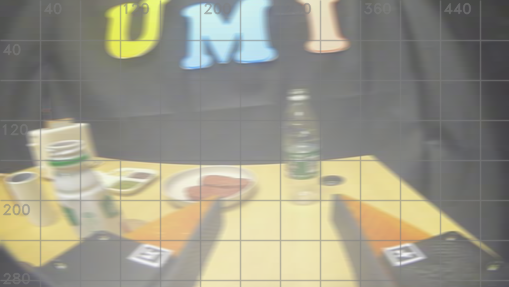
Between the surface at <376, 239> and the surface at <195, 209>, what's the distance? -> 10 centimeters
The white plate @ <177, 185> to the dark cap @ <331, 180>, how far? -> 33 centimeters
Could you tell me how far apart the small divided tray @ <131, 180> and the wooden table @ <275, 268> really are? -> 41 centimeters
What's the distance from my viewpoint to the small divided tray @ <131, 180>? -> 49 centimeters
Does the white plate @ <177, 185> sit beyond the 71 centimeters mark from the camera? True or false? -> false
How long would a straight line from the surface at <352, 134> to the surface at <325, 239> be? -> 59 centimeters
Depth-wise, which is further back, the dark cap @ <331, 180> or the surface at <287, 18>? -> the surface at <287, 18>
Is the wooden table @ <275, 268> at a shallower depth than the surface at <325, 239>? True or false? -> true
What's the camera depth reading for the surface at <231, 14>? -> 72 centimeters
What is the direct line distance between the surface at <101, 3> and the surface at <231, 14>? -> 74 centimeters
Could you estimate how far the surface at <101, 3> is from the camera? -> 74 centimeters
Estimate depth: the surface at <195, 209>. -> 13 centimeters
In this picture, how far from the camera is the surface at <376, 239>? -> 9 centimeters
